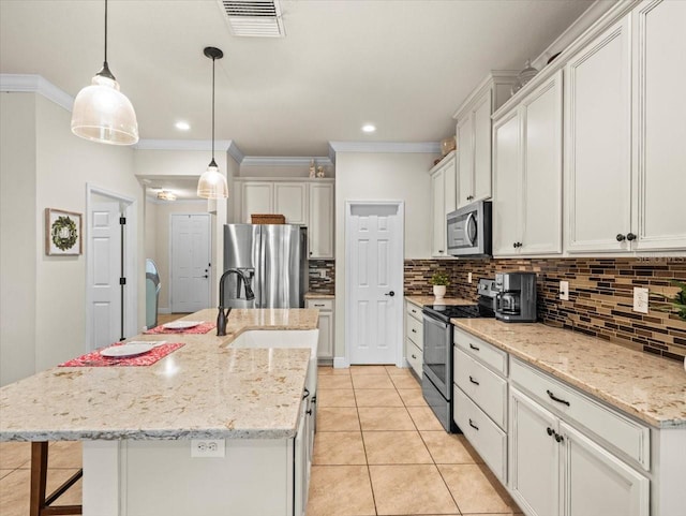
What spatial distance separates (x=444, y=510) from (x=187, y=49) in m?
3.18

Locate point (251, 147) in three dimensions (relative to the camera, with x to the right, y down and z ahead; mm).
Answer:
(-1145, -1379, 4574)

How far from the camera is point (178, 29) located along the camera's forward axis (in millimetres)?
2234

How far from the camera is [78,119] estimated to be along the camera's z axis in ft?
4.67

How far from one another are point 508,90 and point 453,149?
102cm

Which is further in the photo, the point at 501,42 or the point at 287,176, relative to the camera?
the point at 287,176

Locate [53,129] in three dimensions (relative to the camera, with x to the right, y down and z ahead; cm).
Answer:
(-243, -108, 307)

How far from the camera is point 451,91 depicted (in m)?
3.05

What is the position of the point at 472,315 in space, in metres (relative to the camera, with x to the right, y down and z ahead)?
(0.98, 0.44, 2.79)

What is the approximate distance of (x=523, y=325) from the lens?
7.86 ft

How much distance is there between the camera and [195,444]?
0.98 metres

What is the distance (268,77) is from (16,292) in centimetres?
259

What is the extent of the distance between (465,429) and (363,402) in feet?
3.57

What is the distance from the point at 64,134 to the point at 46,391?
9.64 feet

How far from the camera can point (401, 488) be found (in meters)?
2.09

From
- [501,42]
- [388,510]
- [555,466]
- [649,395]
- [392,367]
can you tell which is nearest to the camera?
[649,395]

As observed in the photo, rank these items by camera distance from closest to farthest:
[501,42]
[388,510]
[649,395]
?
1. [649,395]
2. [388,510]
3. [501,42]

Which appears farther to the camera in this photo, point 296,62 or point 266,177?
point 266,177

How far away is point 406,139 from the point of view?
4.26 m

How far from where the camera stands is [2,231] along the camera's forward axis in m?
2.88

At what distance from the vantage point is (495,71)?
106 inches

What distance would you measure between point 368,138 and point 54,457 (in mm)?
3898

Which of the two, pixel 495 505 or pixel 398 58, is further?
pixel 398 58
